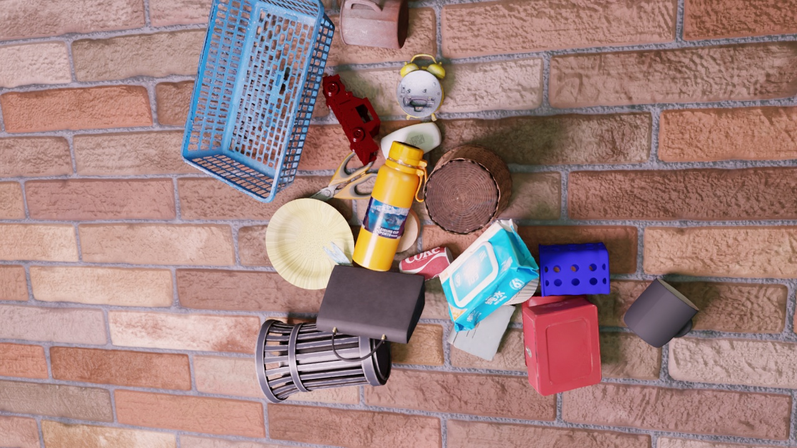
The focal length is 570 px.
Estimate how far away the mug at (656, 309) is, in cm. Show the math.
Opposite edges: (640, 294), (686, 333)
True size across the view ~ 10.6 cm
Apparent size = sqrt((686 - 640)**2 + (333 - 294)**2) = 60 px
Depth = focal length * true size / apparent size = 570 * 10.6 / 60 = 100.7 cm
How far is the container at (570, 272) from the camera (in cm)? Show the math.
Opposite edges: (539, 269), (609, 269)
True size across the view ~ 12.4 cm
Apparent size = 609 - 539 = 70 px
Depth = focal length * true size / apparent size = 570 * 12.4 / 70 = 101.0 cm
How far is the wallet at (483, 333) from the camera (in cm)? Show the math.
Opposite edges: (509, 305), (485, 360)
True size across the view ~ 11.5 cm
Apparent size = sqrt((509 - 485)**2 + (360 - 305)**2) = 60 px
Depth = focal length * true size / apparent size = 570 * 11.5 / 60 = 109.2 cm
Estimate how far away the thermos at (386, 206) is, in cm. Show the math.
Opposite edges: (413, 145), (373, 270)
True size across the view ~ 24.1 cm
Apparent size = sqrt((413 - 373)**2 + (270 - 145)**2) = 131 px
Depth = focal length * true size / apparent size = 570 * 24.1 / 131 = 104.9 cm
